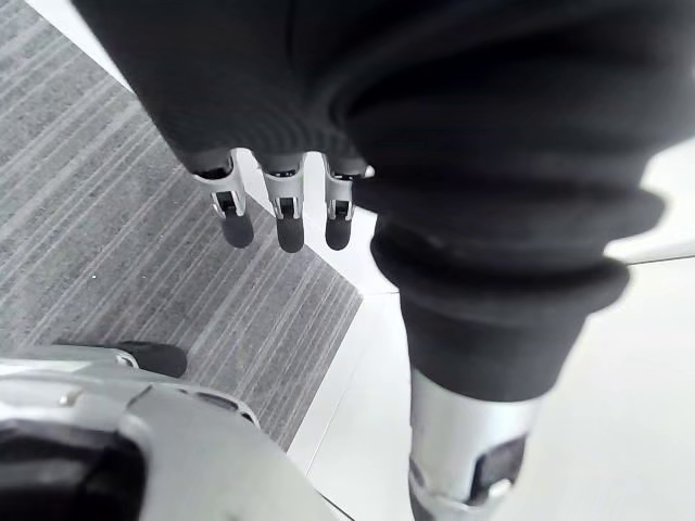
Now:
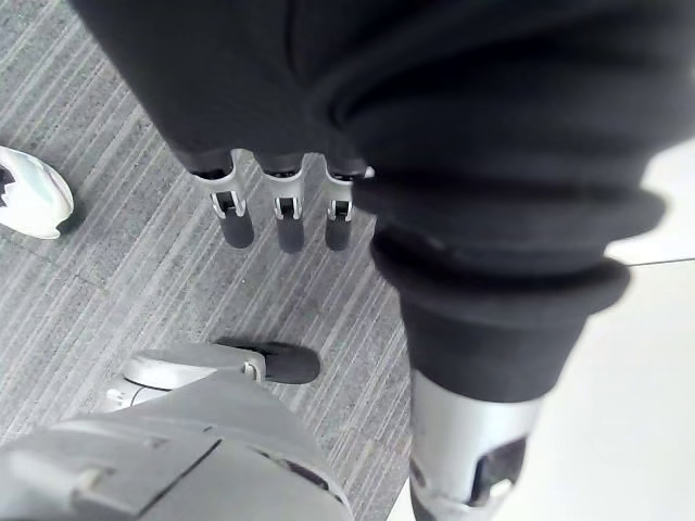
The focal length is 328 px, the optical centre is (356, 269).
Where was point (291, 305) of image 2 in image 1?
[153, 307]
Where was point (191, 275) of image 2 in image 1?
[24, 265]
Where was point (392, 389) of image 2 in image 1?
[259, 397]
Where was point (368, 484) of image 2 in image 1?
hidden
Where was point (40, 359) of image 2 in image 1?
out of view
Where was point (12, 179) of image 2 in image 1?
out of view
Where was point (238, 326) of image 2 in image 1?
[81, 327]
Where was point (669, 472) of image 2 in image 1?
hidden
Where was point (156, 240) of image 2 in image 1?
out of view
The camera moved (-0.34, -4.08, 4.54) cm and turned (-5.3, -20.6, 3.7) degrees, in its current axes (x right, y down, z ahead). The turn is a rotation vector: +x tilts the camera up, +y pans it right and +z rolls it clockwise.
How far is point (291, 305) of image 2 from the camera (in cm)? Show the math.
In image 1: (153, 307)
Lens distortion: small
Corrected for the turn = (153, 307) rotated by (5.3, 20.6, -3.7) degrees = (294, 281)
Parallax in y = 281 - 305 = -24 px
Pixels from centre = 281 - 269 = 12 px
Depth = (focal length * move down - pixels from centre * move ahead) / parallax = (328 * (-4.08) - 12 * 4.54) / (-24) = (-1338.24 - 54.48) / (-24) = -1392.72 / (-24) = 58.0 cm
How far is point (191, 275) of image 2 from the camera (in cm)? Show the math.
In image 1: (24, 265)
Lens distortion: small
Corrected for the turn = (24, 265) rotated by (5.3, 20.6, -3.7) degrees = (204, 252)
Parallax in y = 252 - 275 = -23 px
Pixels from centre = 252 - 269 = -17 px
Depth = (focal length * move down - pixels from centre * move ahead) / parallax = (328 * (-4.08) - (-17) * 4.54) / (-23) = (-1338.24 - (-77.18)) / (-23) = -1261.06 / (-23) = 54.8 cm
